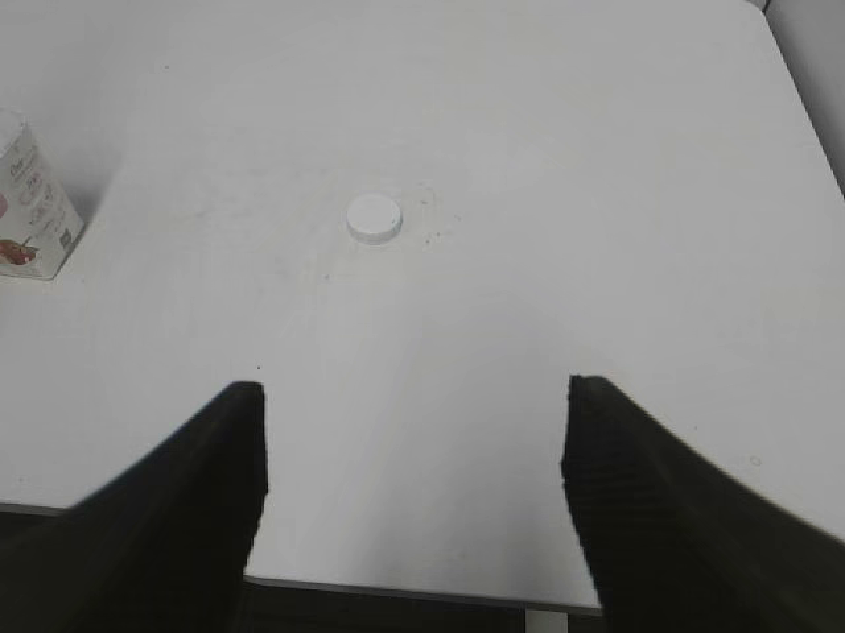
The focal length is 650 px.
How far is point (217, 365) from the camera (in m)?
0.387
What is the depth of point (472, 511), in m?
0.341
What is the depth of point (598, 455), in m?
0.103
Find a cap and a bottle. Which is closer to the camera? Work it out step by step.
Cap: pixel (374, 216), depth ≈ 45.8 cm
Bottle: pixel (29, 206), depth ≈ 38.9 cm
Compare the depths: 38.9 < 45.8
Closer to the camera: bottle
